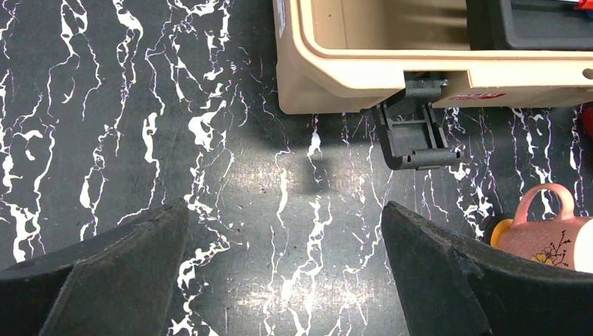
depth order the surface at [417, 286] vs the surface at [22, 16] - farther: surface at [22, 16]
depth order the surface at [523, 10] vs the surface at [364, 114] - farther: surface at [364, 114]
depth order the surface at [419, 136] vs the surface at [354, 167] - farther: surface at [354, 167]
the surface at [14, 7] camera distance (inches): 12.5
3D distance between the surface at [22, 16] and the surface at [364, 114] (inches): 14.8
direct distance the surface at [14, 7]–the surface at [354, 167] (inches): 15.4
